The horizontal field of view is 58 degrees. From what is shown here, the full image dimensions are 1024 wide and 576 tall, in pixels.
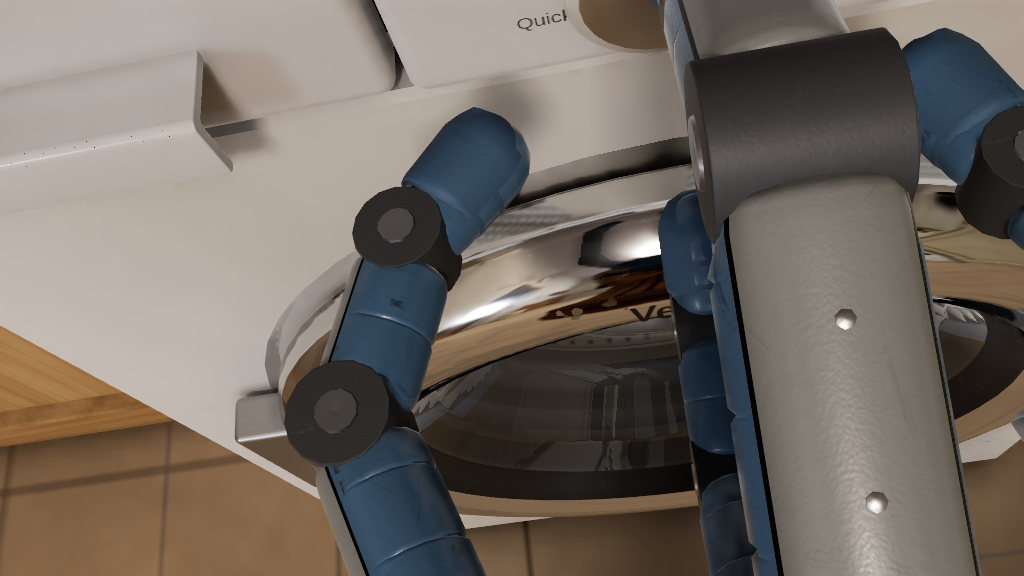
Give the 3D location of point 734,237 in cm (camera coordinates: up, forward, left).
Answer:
(0.5, 9.9, -2.4)

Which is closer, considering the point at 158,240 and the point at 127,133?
the point at 127,133

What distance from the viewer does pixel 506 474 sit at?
2.050 ft

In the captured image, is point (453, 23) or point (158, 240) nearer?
point (453, 23)

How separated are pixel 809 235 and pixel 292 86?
20.8cm

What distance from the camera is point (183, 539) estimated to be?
3.299ft

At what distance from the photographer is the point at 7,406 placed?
914 millimetres

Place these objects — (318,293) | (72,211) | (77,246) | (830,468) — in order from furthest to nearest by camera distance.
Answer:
(318,293) > (77,246) > (72,211) > (830,468)

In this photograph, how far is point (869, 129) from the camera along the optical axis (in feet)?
0.309

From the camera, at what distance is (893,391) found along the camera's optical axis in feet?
0.301

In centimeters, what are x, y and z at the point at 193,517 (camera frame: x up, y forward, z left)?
(-25.3, 101.4, 35.1)

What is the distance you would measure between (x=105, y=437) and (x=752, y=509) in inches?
43.46

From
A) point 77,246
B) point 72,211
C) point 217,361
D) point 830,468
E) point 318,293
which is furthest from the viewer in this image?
point 217,361

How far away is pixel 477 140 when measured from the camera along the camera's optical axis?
19.8cm

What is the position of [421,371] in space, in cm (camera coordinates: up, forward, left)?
(-1.7, 18.8, 1.9)

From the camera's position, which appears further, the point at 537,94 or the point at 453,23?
the point at 537,94

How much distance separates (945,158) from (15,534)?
111.9 cm

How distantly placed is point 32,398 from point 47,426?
0.250 ft

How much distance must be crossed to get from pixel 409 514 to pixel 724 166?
9.6 centimetres

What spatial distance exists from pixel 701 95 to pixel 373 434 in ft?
0.330

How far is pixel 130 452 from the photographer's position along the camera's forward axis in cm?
105.9

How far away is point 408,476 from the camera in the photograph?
0.170 metres

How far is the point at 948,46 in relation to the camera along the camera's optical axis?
0.187 meters
